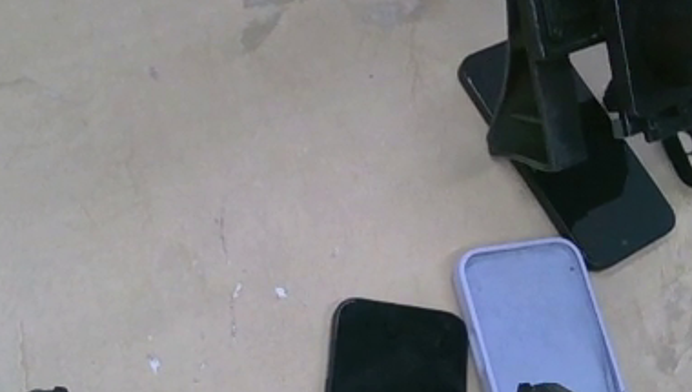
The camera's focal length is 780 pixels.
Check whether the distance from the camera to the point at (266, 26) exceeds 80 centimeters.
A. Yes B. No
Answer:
B.
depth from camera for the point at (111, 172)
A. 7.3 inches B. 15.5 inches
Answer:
B.
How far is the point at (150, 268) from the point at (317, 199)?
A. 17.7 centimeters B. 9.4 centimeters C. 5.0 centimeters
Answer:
B.
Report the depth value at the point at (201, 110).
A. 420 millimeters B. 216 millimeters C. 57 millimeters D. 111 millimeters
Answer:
A.
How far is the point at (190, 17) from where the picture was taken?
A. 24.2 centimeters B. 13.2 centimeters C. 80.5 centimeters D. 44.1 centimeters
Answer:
D.
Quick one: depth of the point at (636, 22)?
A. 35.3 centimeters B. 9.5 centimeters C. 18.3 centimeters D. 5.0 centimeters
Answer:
A.
